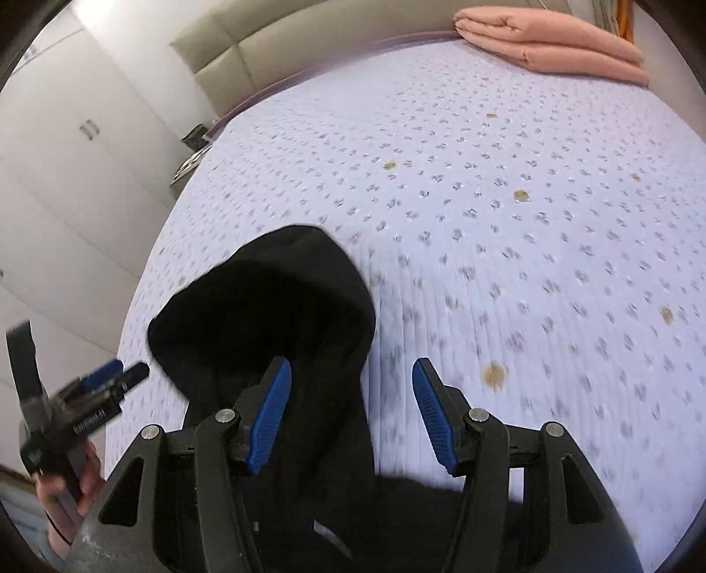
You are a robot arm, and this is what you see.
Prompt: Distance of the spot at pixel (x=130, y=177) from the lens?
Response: 116.1 centimeters

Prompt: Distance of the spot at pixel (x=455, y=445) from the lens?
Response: 6.6 centimeters

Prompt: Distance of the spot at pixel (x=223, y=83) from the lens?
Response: 92.7 centimeters

